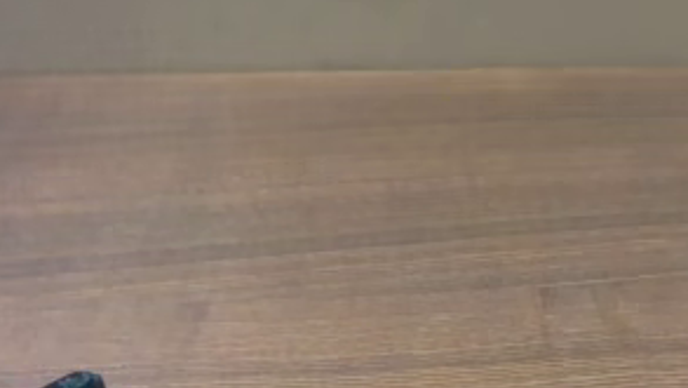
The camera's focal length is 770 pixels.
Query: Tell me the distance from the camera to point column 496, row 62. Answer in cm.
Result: Roughly 62.2 cm.
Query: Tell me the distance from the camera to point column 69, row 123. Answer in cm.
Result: Roughly 56.8 cm.
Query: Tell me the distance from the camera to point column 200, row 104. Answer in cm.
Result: Roughly 58.3 cm.
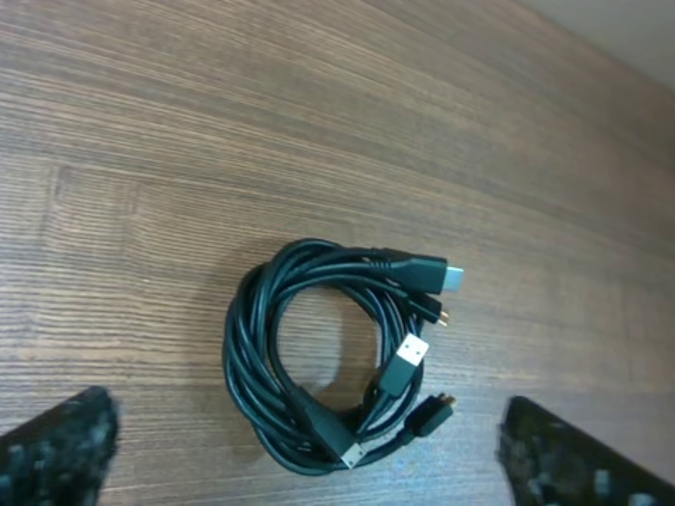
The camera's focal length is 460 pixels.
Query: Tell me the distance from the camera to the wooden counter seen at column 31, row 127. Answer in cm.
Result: Roughly 21.3 cm.
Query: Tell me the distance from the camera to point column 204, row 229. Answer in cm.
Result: Roughly 24.7 cm.
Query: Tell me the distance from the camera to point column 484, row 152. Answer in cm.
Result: Roughly 39.1 cm.
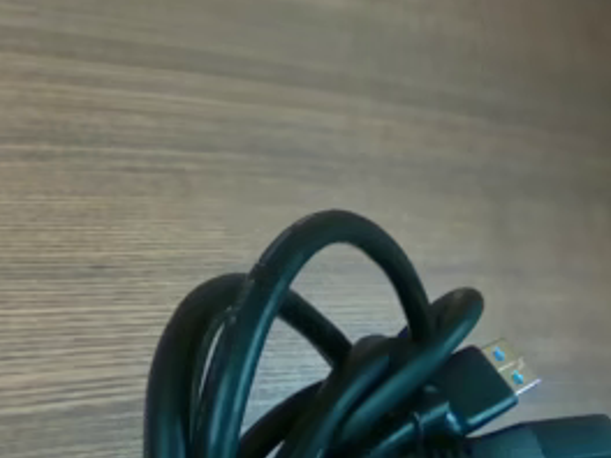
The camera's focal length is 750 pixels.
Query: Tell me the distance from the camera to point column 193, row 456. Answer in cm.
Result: Roughly 9.0 cm.
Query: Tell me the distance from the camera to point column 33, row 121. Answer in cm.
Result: Roughly 30.7 cm.
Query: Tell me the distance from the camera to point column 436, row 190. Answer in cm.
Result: Roughly 43.9 cm.
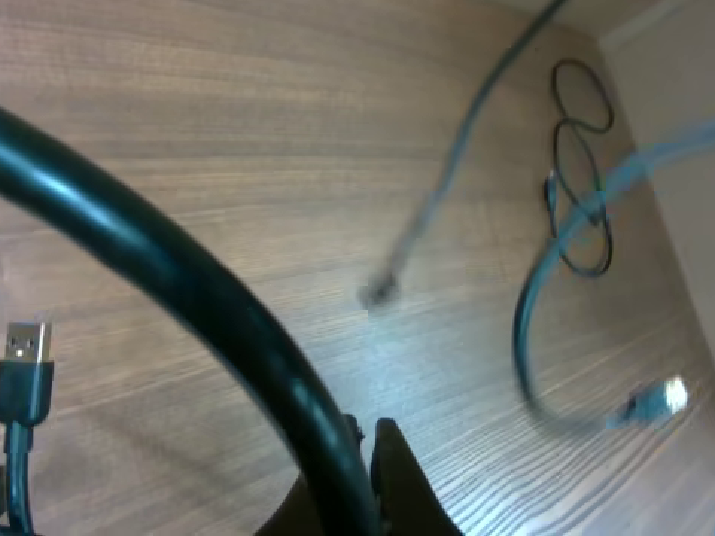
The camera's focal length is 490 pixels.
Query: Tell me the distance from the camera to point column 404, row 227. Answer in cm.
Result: Roughly 46.2 cm.
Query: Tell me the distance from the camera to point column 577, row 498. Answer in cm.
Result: Roughly 50.2 cm.
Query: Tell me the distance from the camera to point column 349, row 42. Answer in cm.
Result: Roughly 48.5 cm.
